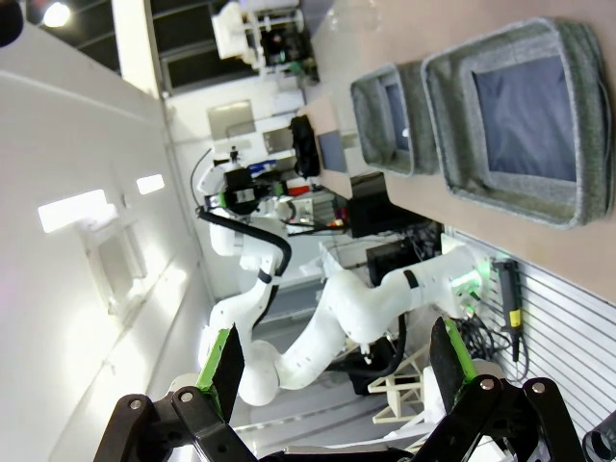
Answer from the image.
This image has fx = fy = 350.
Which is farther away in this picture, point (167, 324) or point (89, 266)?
Point (167, 324).
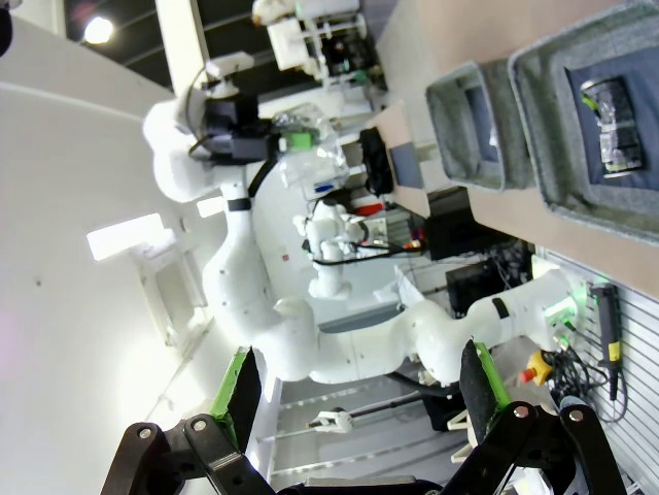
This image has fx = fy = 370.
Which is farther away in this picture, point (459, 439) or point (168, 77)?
Point (168, 77).
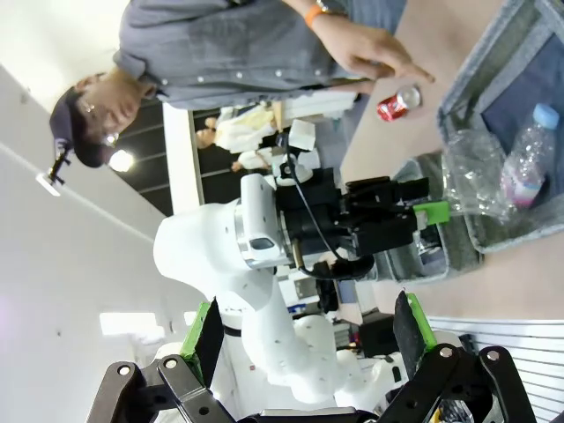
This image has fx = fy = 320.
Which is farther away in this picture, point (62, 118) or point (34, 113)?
Point (34, 113).
